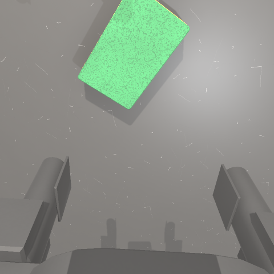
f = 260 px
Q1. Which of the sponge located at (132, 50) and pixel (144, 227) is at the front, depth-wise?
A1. It's the sponge located at (132, 50).

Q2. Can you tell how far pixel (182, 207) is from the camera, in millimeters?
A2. Around 441 millimeters.

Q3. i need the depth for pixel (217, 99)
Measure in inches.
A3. The camera is 13.3 inches from pixel (217, 99).

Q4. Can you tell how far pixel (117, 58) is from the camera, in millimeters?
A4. 275 millimeters or so.

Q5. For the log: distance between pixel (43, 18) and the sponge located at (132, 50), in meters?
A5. Roughly 0.110 meters in a straight line.

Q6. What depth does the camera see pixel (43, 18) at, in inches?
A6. Close to 11.2 inches.

